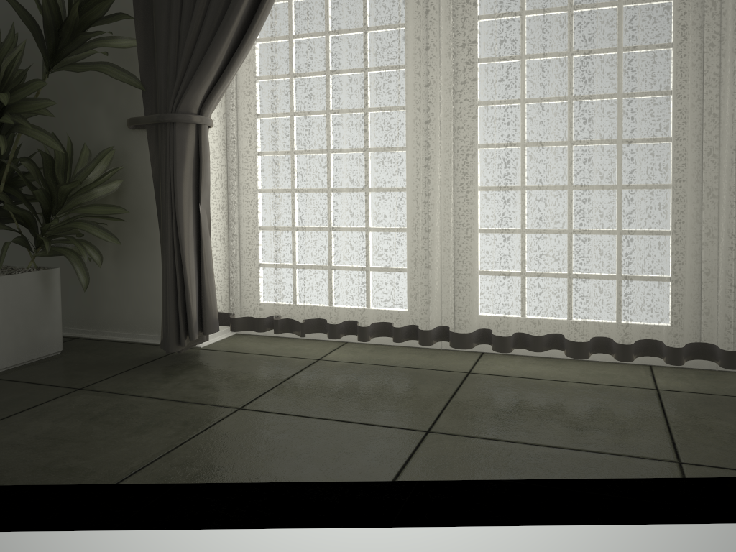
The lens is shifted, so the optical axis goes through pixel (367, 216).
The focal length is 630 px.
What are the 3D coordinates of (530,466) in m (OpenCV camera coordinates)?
(0.38, 0.59, 1.49)

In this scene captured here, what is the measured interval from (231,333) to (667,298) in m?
1.84

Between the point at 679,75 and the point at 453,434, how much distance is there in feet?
4.19

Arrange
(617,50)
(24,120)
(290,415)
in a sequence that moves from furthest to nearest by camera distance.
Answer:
(24,120) → (617,50) → (290,415)

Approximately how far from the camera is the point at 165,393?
2.07 metres

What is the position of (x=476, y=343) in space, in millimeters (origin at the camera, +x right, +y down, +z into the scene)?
(385, 456, 2261)

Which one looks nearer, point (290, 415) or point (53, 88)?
point (290, 415)

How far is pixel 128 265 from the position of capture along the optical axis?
9.26 ft

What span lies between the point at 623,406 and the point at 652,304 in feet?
1.24

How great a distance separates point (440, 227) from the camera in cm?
230

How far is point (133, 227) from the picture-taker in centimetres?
280

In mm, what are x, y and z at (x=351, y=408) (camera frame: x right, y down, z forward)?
(-49, 579, 1907)

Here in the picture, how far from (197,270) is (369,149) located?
2.58ft

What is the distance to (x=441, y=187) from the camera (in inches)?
90.5

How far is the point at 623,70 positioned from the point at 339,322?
1.32m

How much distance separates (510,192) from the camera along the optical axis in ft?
7.00

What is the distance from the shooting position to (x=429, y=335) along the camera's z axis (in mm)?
2268

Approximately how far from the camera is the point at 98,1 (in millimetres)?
2309

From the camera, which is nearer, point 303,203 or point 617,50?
point 617,50

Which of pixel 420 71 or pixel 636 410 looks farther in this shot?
pixel 420 71

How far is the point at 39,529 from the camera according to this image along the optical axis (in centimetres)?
143

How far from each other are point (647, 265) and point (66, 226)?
7.20 ft

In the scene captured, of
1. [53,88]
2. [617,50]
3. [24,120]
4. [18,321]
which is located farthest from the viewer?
[53,88]
